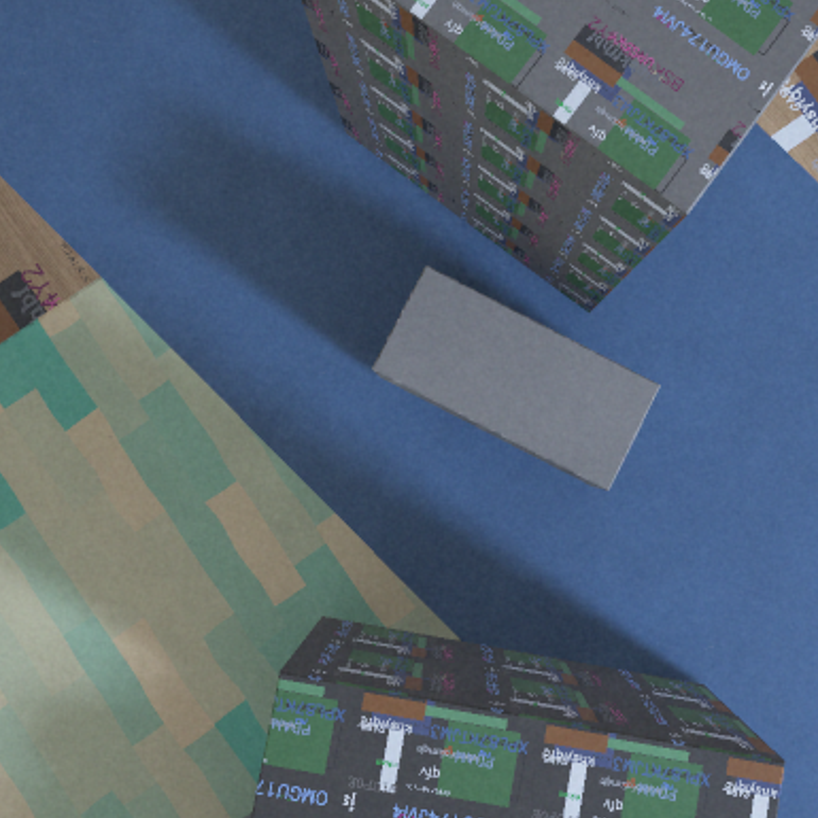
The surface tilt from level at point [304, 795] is 0 deg.
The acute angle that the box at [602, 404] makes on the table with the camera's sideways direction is 27 deg.
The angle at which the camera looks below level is 87 deg.
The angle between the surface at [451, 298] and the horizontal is 0 deg.
